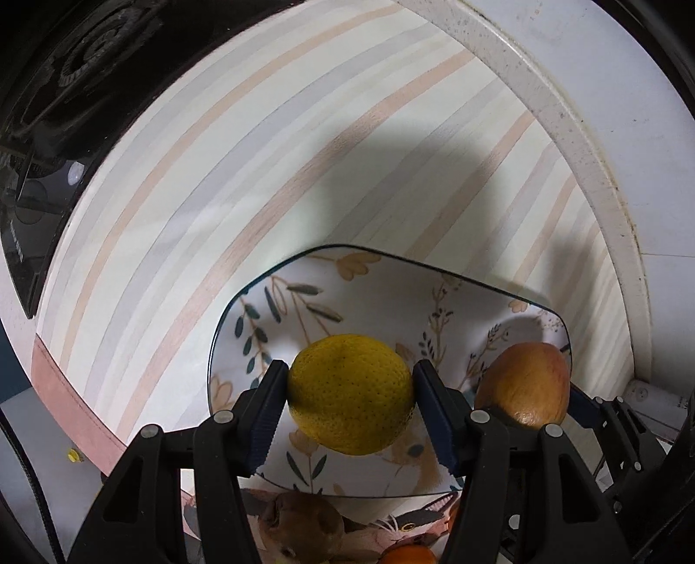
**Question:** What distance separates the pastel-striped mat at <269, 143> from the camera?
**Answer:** roughly 14.1 cm

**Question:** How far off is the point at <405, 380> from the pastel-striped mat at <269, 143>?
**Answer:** roughly 15.2 cm

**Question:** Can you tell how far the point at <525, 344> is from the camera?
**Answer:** roughly 13.3 cm

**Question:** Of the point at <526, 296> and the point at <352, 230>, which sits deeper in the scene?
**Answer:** the point at <526, 296>

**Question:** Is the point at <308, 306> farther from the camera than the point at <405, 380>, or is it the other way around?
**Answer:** the point at <308, 306>

